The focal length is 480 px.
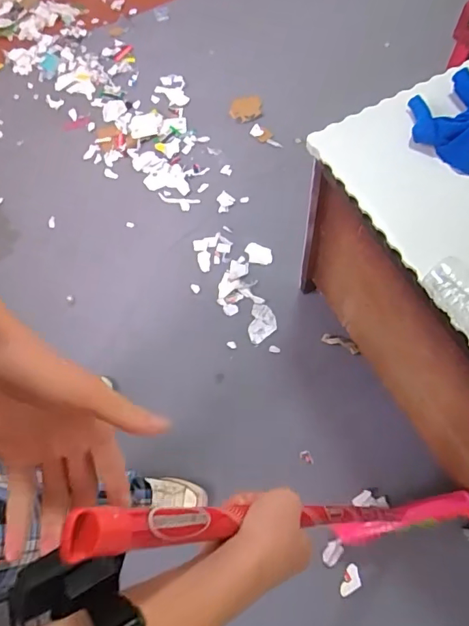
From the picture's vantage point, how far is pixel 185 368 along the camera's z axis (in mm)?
1376

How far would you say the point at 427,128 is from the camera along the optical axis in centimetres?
81.0

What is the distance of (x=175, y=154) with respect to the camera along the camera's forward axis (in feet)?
5.37

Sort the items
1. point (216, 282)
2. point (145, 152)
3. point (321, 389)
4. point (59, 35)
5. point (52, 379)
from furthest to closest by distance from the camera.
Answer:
point (59, 35) > point (145, 152) > point (216, 282) > point (321, 389) > point (52, 379)

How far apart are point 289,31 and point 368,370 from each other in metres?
1.56

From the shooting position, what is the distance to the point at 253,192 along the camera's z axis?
1596 millimetres

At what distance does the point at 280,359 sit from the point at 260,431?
0.665 feet

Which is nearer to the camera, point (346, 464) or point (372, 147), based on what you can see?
point (372, 147)

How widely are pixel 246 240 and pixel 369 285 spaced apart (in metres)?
0.60

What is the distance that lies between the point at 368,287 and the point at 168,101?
3.850 feet

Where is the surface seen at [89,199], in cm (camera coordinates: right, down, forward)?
(-49.5, -39.2, 163.1)

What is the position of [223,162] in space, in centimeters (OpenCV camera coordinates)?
(-3.7, -52.8, 163.4)

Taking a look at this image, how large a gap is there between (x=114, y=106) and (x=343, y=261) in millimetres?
1192

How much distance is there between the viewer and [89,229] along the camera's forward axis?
5.247ft

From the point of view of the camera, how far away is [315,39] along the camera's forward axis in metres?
1.98

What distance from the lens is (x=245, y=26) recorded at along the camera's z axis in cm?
203.3

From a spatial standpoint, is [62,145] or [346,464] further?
[62,145]

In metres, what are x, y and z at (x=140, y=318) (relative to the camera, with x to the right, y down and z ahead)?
(-0.279, 0.015, 1.443)

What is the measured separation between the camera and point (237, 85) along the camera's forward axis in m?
2.12

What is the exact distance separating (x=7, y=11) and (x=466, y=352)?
2263mm

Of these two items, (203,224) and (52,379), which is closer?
(52,379)

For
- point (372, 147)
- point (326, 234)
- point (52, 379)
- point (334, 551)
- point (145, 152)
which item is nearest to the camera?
point (52, 379)

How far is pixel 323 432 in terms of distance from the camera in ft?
4.14
